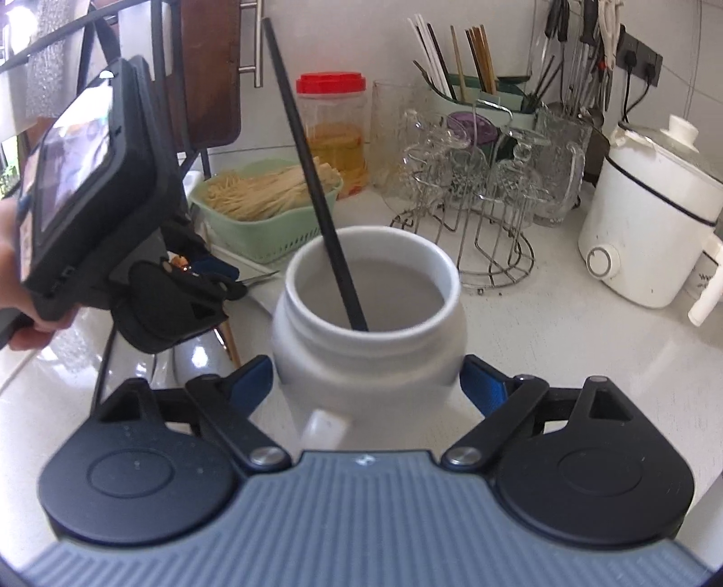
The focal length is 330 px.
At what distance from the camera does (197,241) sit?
21.8cm

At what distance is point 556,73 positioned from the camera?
41.6 cm

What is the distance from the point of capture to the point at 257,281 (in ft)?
0.99

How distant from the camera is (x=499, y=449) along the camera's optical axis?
5.8 centimetres

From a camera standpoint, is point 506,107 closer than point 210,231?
No

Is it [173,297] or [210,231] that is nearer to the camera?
[173,297]

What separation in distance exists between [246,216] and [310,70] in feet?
0.88

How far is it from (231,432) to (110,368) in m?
0.25

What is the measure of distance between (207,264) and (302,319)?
15.3 cm

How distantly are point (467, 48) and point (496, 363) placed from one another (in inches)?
18.80

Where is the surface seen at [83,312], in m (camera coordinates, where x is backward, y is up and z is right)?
(-0.262, -0.037, -0.304)

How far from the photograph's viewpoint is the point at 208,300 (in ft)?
0.63

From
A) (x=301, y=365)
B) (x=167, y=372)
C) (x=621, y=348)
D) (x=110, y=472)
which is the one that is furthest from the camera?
(x=621, y=348)

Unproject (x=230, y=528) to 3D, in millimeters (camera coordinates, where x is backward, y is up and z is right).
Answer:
(-36, -37, -20)

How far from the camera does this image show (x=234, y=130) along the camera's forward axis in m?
0.39

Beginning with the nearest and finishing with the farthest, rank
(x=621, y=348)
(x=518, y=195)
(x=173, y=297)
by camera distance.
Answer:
1. (x=173, y=297)
2. (x=621, y=348)
3. (x=518, y=195)

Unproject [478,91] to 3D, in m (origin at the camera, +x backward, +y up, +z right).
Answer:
(-0.423, 0.280, 0.167)

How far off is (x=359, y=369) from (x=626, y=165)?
362 mm

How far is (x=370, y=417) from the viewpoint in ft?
0.35

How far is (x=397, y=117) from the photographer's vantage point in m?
0.41

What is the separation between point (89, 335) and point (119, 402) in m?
0.27

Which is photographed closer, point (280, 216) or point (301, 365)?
point (301, 365)

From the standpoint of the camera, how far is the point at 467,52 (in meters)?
0.43
